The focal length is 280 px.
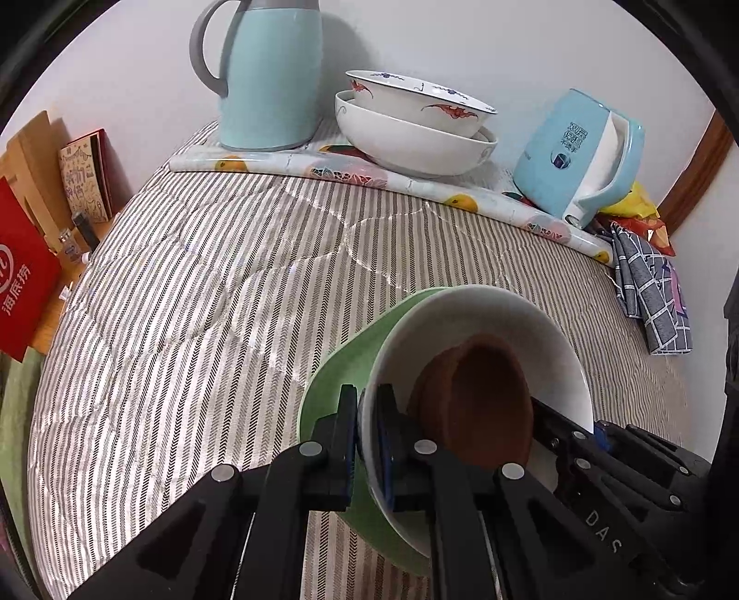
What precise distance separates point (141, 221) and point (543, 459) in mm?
368

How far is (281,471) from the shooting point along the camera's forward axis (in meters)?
0.067

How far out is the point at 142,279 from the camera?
17.6 cm

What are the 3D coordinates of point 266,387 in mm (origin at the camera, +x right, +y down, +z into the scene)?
(-59, 39, 160)

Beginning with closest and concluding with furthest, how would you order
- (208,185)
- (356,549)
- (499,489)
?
1. (499,489)
2. (356,549)
3. (208,185)

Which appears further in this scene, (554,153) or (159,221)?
(554,153)

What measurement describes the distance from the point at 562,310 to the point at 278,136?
0.364m

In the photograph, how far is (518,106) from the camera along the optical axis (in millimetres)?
305

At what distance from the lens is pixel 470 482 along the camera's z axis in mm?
68

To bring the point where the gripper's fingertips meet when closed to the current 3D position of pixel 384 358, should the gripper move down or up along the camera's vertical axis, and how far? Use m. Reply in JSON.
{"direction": "up", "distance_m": 0.022}

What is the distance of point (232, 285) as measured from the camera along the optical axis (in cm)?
19.0

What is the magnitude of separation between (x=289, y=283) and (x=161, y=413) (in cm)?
12.6

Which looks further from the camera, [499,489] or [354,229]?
[354,229]

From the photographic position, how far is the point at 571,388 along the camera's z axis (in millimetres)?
118

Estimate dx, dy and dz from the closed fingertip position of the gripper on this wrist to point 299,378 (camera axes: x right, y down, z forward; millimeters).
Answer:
(-40, 0, 36)

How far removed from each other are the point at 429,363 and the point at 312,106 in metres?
0.327

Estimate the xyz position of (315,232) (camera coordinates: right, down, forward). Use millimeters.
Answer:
(-42, -74, 226)

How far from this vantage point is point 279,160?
243 millimetres

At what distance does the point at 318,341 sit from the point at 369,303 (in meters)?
0.047

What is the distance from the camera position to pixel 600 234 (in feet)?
1.068

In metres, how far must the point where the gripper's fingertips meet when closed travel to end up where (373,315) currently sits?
0.078

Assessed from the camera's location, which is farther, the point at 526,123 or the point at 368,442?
the point at 526,123

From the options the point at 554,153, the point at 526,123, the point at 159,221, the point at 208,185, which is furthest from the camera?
the point at 526,123

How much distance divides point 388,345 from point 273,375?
0.096 metres

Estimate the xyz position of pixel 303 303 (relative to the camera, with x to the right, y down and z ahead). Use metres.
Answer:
(-0.042, -0.012, 0.192)

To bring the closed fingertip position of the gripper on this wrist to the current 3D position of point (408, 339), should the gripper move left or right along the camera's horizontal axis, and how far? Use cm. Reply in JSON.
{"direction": "right", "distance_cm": 1.8}

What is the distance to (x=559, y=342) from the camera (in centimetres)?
12.1
